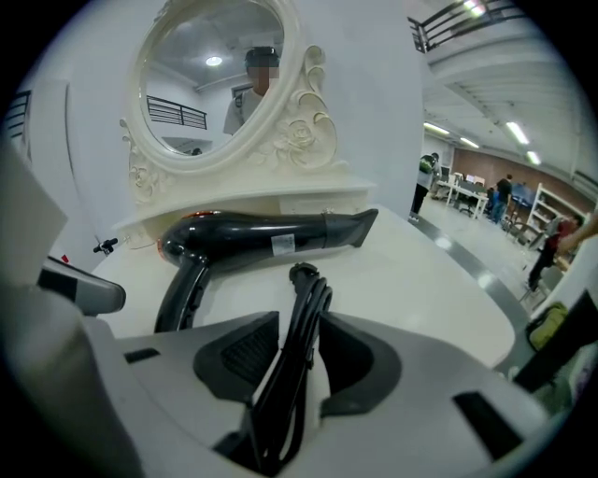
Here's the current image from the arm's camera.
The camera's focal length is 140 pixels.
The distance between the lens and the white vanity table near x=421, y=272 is 16 cm.
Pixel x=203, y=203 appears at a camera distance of 24 cm.
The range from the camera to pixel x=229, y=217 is 15 cm.
